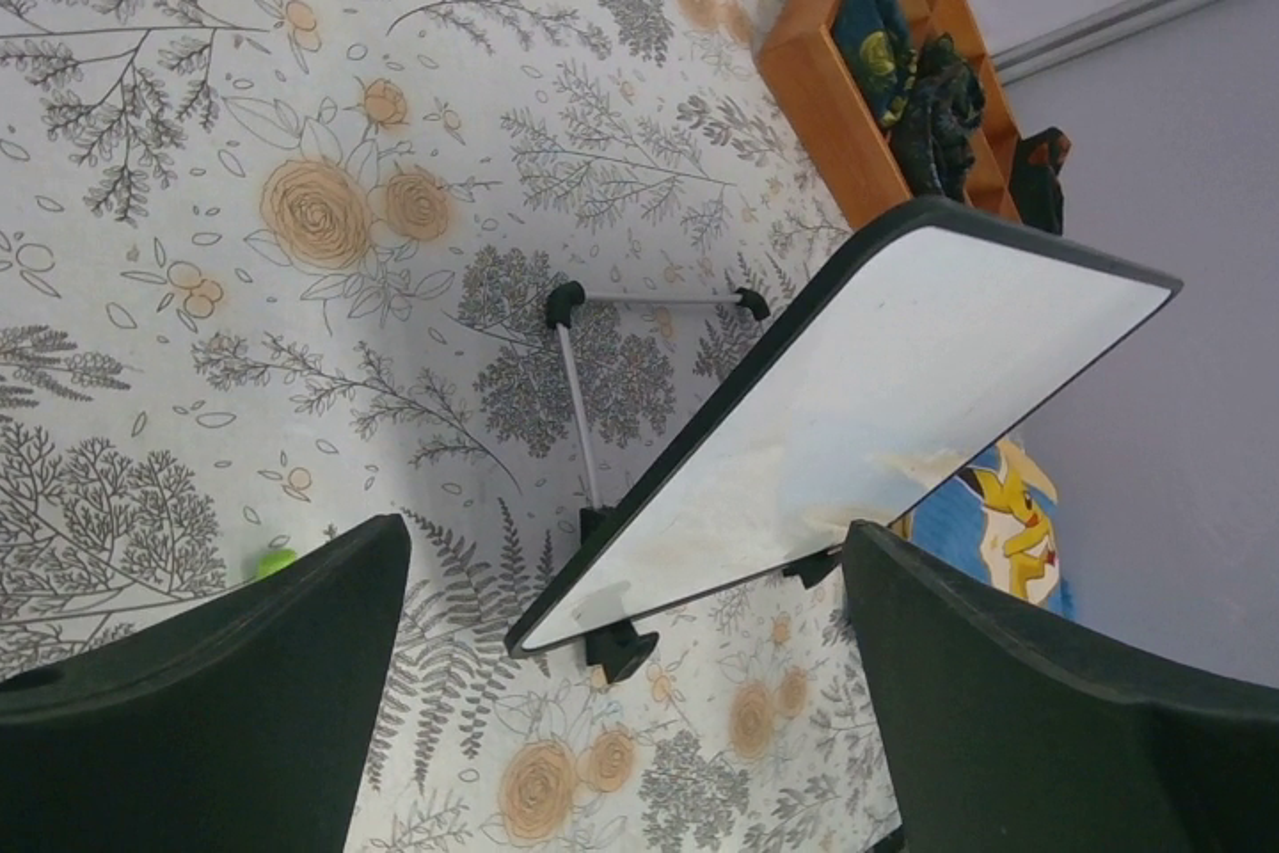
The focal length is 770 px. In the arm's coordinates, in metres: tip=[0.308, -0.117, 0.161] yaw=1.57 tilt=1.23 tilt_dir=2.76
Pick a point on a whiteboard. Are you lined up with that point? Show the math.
Whiteboard: at (963, 310)
Going straight down, the gripper lands at: (306, 550)
Gap right in the image: about 0.113 m
Gap up in the image: about 0.068 m
Image right, in the arm's axes = (cos(yaw), sin(yaw)) = (cos(1.57), sin(1.57)) = (0.001, 1.000)
Image up, in the arm's axes = (-sin(yaw), cos(yaw)) = (-1.000, 0.001)
Move = gap right * image right + gap up * image up = 0.113 * (0.001, 1.000) + 0.068 * (-1.000, 0.001) = (-0.068, 0.113) m
Goal = tip + move = (0.308, -0.117) + (-0.068, 0.113) = (0.240, -0.004) m
Length of the move = sqrt((-0.068)^2 + 0.113^2) = 0.132 m
Lined up (within 0.02 m)? 0.132 >= 0.02, so no
